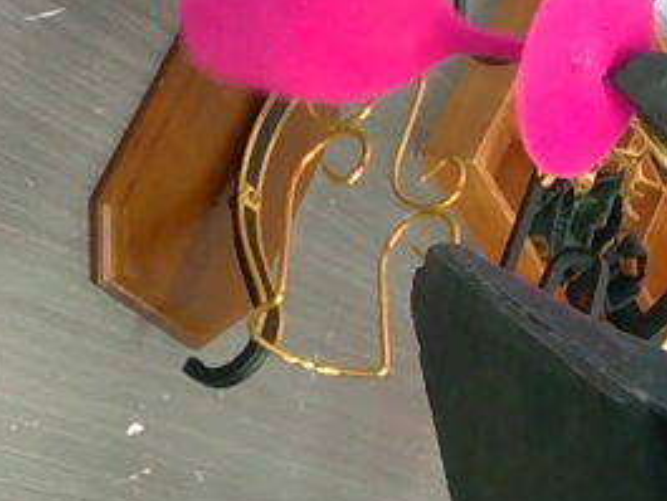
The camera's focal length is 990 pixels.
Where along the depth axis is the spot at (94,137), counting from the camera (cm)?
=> Its depth is about 51.6 cm.
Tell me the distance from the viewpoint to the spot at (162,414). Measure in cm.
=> It's roughly 58.2 cm from the lens.
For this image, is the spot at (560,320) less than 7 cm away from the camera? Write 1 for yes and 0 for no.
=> 0
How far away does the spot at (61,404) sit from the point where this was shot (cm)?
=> About 52.5 cm.
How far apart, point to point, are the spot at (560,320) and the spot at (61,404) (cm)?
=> About 44.9 cm, straight-line.
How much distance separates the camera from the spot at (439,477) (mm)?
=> Looks like 815 mm.
